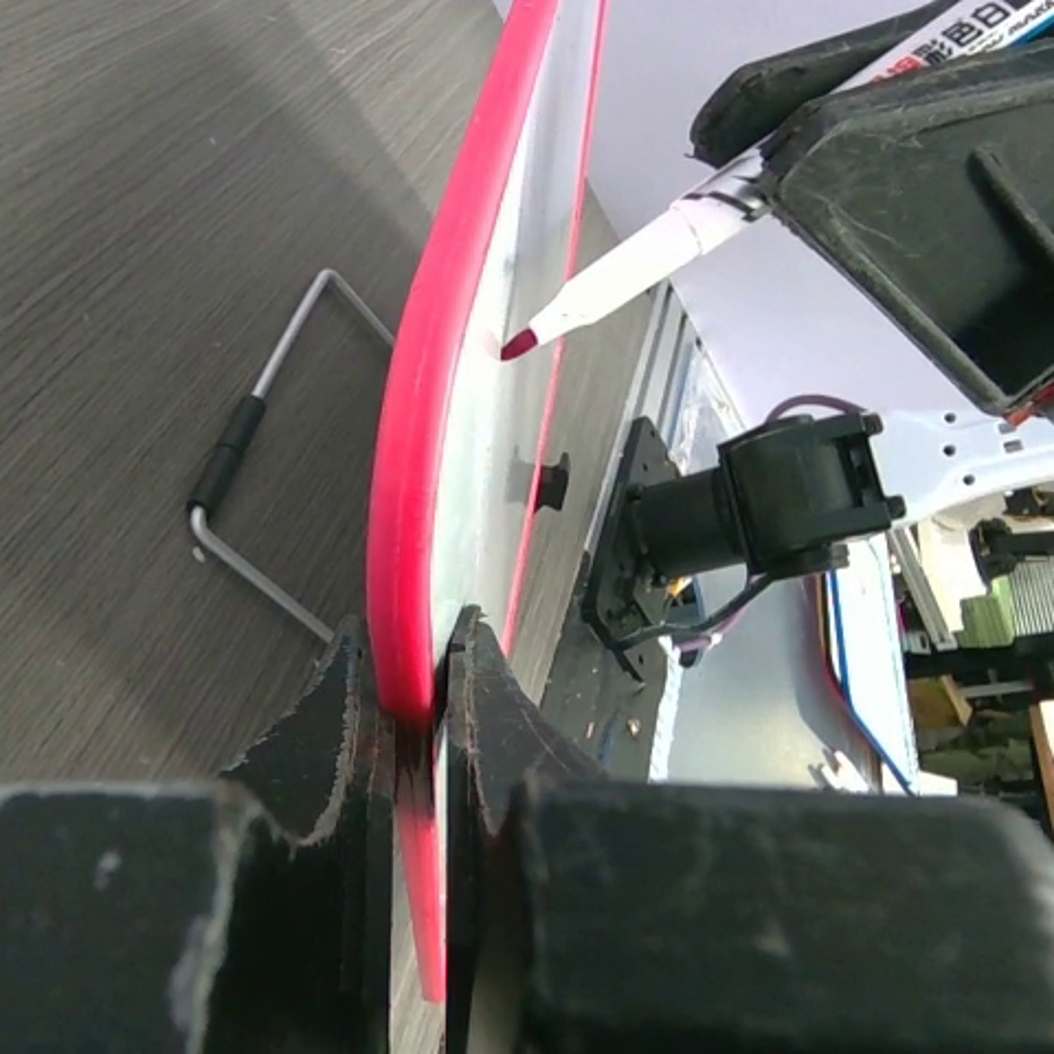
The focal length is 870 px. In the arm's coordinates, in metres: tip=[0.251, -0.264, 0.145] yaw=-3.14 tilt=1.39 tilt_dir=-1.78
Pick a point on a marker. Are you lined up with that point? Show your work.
Marker: pixel (725, 203)
Spot straight below the gripper: (41, 736)
Gap right in the image ≈ -0.001 m
Gap up in the image ≈ 0.056 m
Image right, in the arm's axes = (cos(yaw), sin(yaw)) = (cos(-3.14), sin(-3.14)) = (-1.000, -0.002)
Image up, in the arm's axes = (-sin(yaw), cos(yaw)) = (0.002, -1.000)
Move = gap right * image right + gap up * image up = -0.001 * (-1.000, -0.002) + 0.056 * (0.002, -1.000) = (0.001, -0.056) m
New position = tip + move = (0.251, -0.264) + (0.001, -0.056) = (0.252, -0.320) m
Length of the move = sqrt(0.001^2 + (-0.056)^2) = 0.056 m
Lined up (within 0.02 m)? 0.056 >= 0.02, so no
